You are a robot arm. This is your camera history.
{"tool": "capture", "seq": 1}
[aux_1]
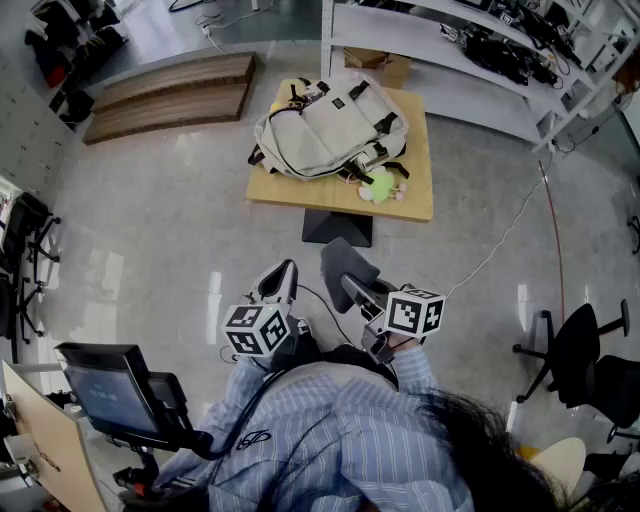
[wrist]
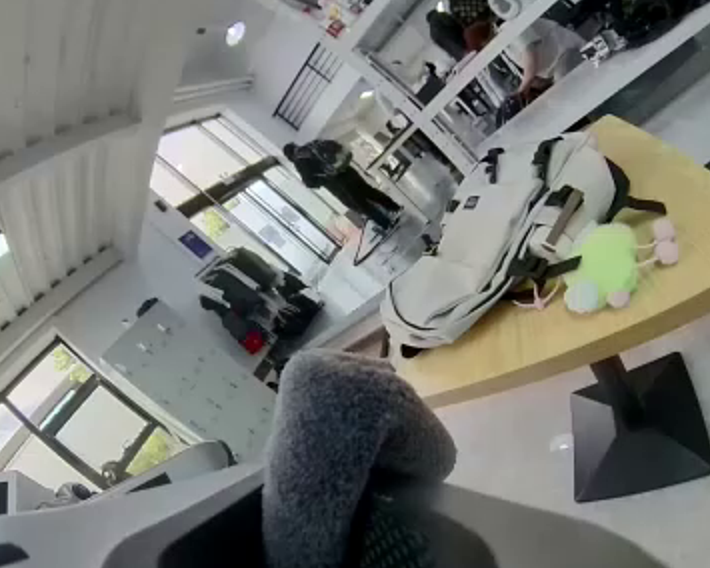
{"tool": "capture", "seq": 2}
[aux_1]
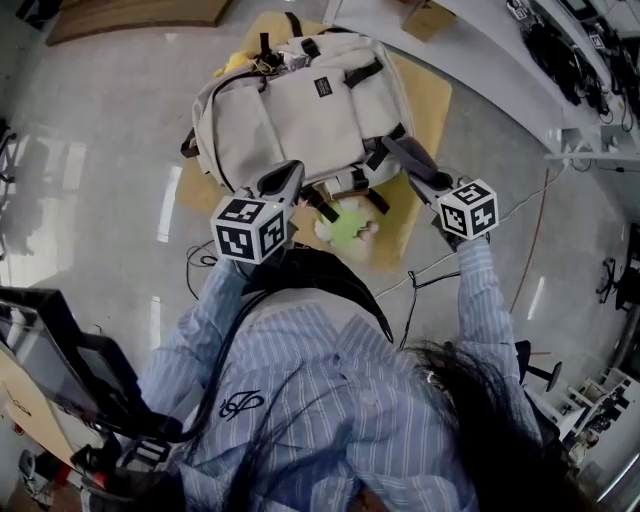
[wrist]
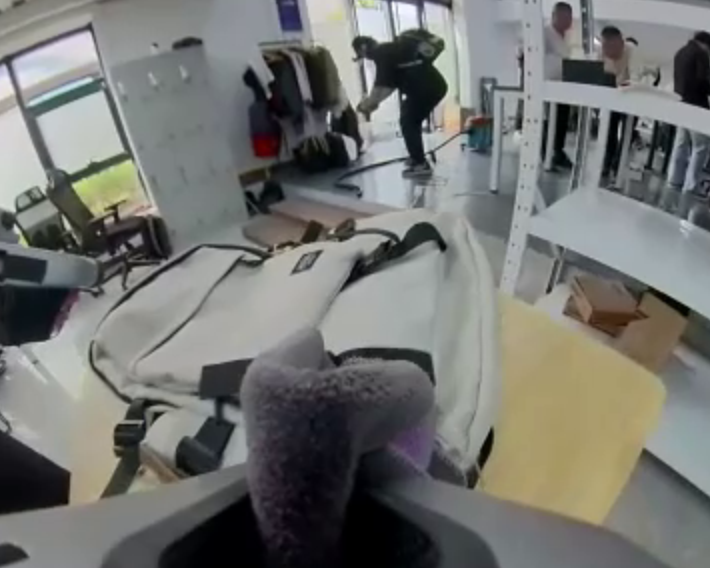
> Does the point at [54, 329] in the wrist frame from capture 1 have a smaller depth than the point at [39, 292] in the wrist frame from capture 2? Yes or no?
No.
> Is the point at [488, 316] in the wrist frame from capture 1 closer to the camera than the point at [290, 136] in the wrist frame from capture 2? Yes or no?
Yes.
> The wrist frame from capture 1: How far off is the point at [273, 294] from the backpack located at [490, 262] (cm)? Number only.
380
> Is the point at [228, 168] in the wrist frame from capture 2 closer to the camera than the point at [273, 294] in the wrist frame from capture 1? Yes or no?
Yes.
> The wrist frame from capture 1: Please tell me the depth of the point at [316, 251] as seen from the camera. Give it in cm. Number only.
600
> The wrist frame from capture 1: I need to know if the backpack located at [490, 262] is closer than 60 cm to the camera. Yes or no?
Yes.
